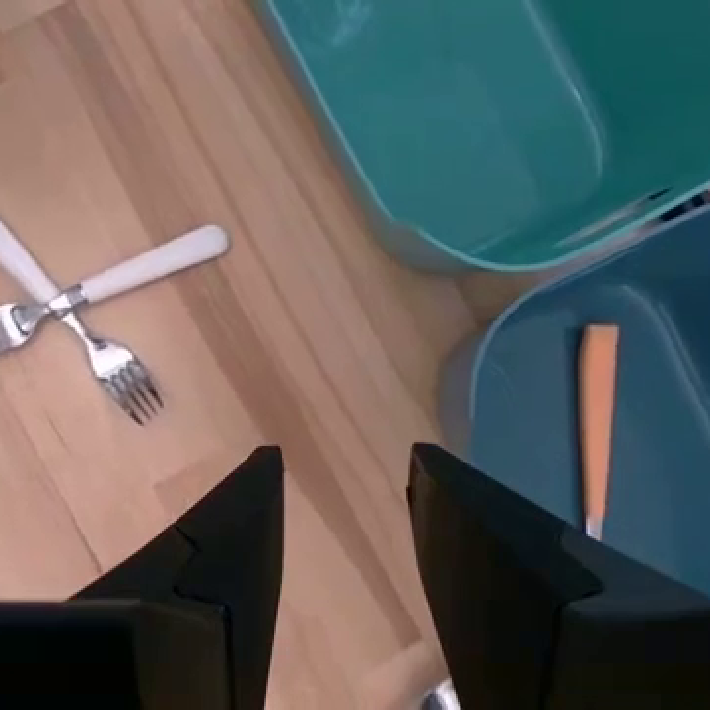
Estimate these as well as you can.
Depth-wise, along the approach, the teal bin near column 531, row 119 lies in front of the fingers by 30.6 centimetres.
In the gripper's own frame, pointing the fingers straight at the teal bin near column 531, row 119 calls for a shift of 13.0 centimetres to the right and 5.7 centimetres up.
